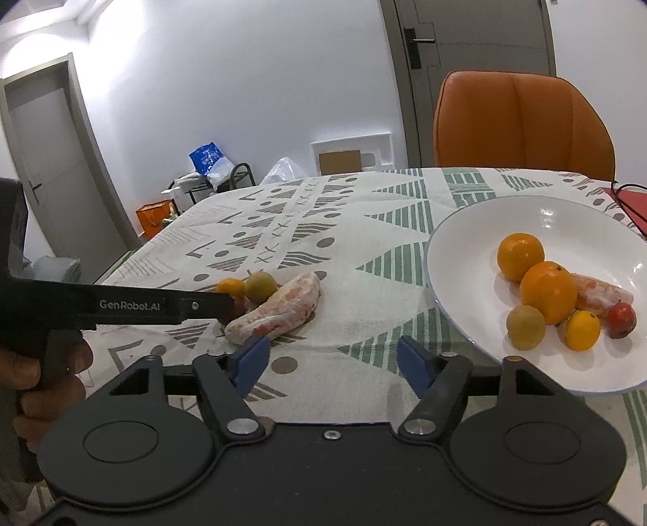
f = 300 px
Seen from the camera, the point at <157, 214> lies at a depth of 213 cm.
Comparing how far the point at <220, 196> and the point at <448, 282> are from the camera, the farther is the point at <220, 196>.
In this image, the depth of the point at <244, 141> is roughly 176 cm.
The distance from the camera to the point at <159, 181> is 212 cm.
